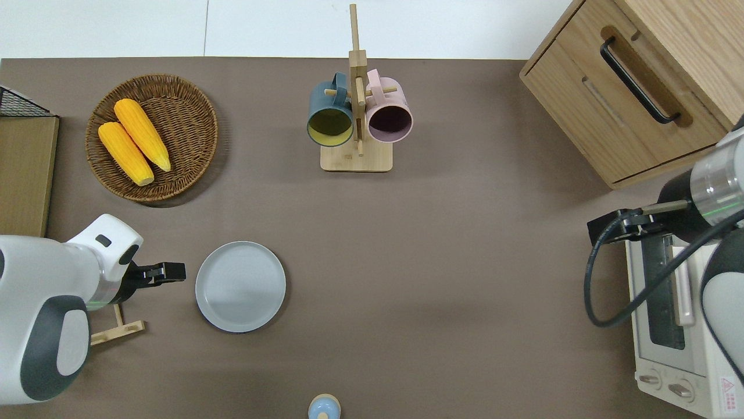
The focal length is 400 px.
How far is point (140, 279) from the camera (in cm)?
61.0
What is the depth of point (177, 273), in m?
0.656
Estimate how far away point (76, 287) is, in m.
0.476
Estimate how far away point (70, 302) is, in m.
0.448
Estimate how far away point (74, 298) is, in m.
0.457
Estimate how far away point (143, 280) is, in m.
0.621
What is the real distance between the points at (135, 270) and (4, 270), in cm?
21.6
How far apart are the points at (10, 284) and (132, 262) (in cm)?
21.4
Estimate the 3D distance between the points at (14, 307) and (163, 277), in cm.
22.7
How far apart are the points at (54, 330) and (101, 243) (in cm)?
14.1
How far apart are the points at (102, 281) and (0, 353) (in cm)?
13.3
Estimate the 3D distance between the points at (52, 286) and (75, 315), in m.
0.040
